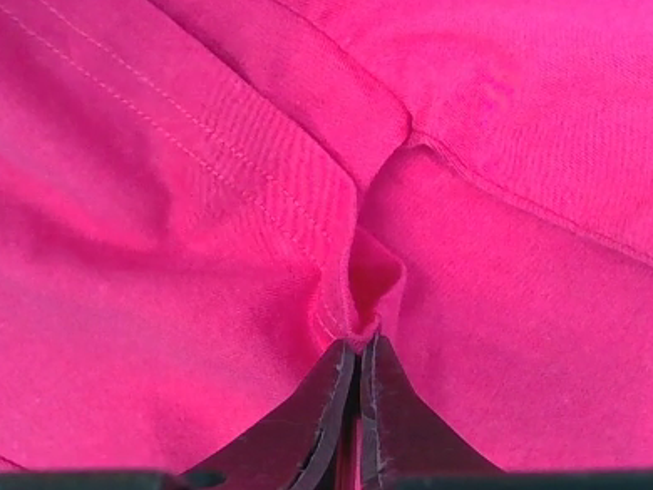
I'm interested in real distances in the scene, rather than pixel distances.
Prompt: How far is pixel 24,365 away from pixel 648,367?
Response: 16.8 centimeters

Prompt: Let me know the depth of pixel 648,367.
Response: 16.7 centimeters

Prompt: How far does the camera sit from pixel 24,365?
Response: 18.6 centimeters

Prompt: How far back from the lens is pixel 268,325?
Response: 16.7 centimeters

